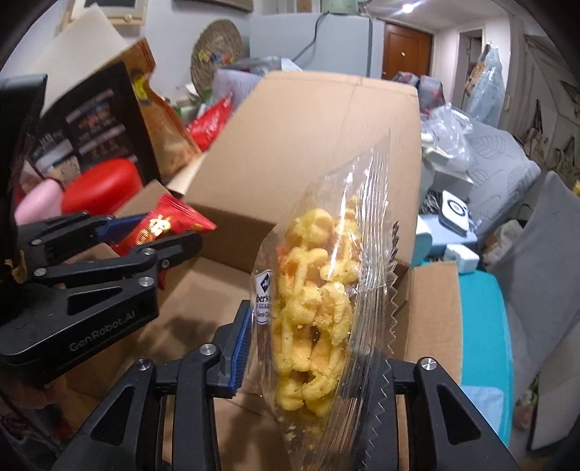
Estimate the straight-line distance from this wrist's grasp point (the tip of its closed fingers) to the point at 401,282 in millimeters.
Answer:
103

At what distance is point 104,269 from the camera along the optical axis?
0.07 m

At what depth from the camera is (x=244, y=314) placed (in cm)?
10.2

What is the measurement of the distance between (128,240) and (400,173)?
8.98 inches

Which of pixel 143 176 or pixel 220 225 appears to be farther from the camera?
pixel 143 176

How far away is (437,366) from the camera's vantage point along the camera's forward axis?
2.49 inches

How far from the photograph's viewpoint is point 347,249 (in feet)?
0.25

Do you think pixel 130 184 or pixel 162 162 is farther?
pixel 162 162

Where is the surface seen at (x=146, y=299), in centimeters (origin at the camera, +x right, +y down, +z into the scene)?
(-5.5, 2.1, 7.4)

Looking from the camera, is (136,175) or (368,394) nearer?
(368,394)

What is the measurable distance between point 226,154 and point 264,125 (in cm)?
5.6

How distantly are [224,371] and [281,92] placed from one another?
0.996ft

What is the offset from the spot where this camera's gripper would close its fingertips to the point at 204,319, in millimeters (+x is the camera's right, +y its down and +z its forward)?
(-87, 40, 89)

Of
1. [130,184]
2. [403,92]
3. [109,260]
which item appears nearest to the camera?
[109,260]

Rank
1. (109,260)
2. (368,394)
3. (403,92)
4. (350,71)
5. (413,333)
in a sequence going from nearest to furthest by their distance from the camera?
(368,394), (109,260), (413,333), (403,92), (350,71)

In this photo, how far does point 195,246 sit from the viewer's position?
0.14 metres

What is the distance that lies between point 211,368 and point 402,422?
102 mm

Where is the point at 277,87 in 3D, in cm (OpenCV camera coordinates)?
(-1.0, -22.0, 25.0)

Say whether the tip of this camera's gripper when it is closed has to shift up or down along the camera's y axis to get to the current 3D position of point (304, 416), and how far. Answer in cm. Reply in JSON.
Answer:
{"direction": "down", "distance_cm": 3.3}

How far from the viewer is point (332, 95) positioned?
0.23 m

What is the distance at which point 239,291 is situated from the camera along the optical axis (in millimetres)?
242

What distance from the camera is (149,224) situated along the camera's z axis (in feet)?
0.40

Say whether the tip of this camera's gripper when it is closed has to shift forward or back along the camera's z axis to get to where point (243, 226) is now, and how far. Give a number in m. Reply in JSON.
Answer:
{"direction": "forward", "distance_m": 0.075}

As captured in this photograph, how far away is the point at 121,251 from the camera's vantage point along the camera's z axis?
118 millimetres

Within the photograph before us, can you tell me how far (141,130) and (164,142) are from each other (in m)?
0.05

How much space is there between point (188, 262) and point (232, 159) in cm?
13.4

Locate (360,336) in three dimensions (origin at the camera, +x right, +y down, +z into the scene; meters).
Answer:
(0.026, 0.030, 0.069)
